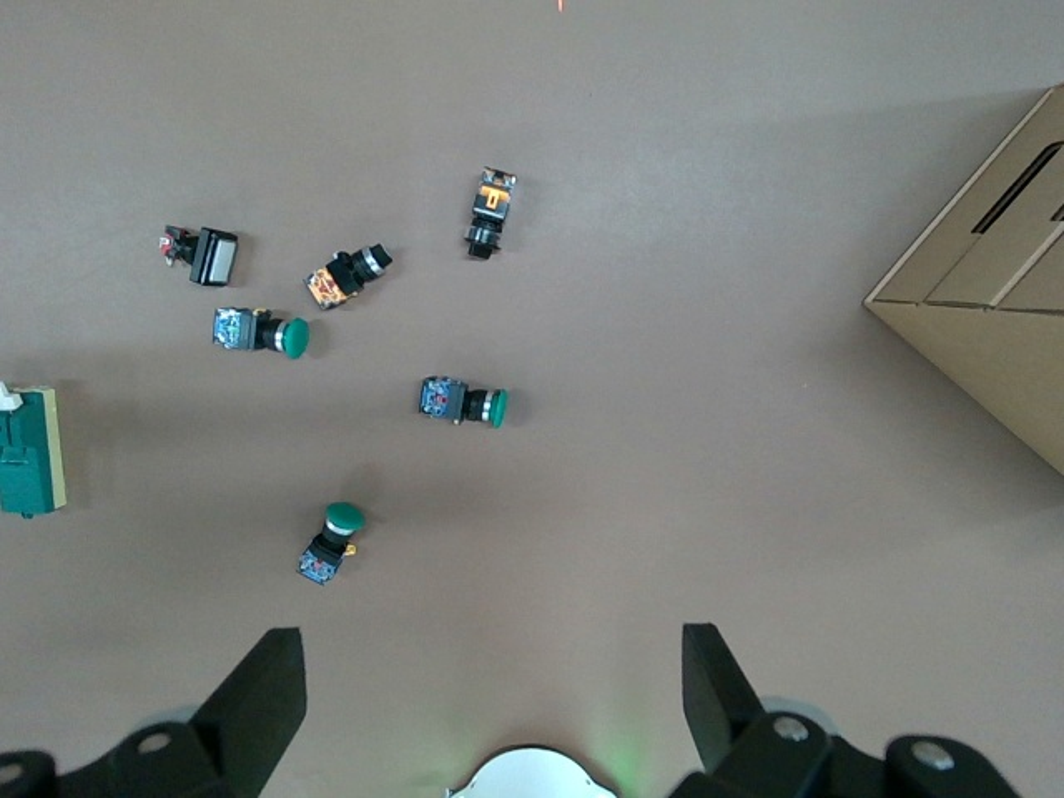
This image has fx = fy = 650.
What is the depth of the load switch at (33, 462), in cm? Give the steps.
True span ≈ 12.5 cm
Opposite edges: (33, 388), (33, 516)
Span in the image = 516 − 388 = 128 px
Depth = focal length × true span / span in the image = 650 × 12.5 / 128 = 63.5 cm
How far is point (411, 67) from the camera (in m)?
0.57
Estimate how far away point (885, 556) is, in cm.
65.4
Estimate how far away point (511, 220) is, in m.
0.59
